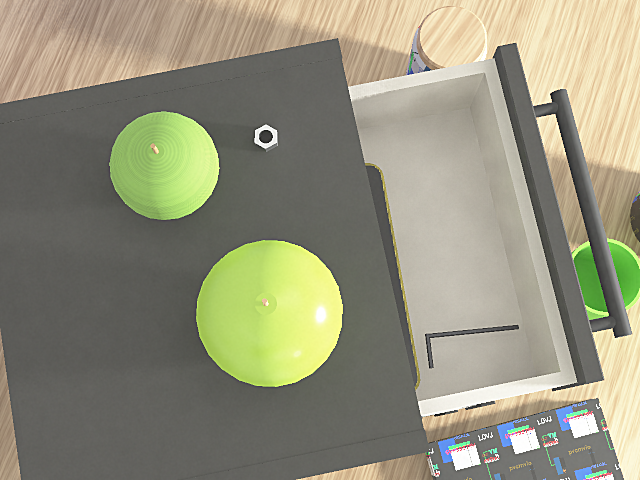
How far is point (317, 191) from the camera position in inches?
22.24

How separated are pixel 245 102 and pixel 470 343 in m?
0.217

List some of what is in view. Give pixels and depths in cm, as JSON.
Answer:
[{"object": "nut", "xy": [263, 131], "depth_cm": 56.8}]

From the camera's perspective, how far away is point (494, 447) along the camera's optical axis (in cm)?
90.9

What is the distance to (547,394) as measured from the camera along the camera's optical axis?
941 mm

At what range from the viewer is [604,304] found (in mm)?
955

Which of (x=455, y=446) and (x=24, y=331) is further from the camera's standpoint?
(x=455, y=446)

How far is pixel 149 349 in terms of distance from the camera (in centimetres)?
54.7

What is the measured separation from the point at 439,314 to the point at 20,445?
275mm

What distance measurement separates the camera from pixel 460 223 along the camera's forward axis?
65.8 centimetres

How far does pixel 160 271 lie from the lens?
55.6cm

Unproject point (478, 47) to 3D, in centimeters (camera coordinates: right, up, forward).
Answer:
(14.1, 17.1, 86.3)

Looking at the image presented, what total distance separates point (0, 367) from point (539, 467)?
0.525 m

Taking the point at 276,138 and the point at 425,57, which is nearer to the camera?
the point at 276,138

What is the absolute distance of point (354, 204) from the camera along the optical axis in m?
0.563

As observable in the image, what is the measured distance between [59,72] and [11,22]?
0.254 feet

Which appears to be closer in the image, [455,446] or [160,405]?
[160,405]

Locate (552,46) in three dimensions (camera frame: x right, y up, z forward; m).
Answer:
(0.242, 0.202, 1.014)
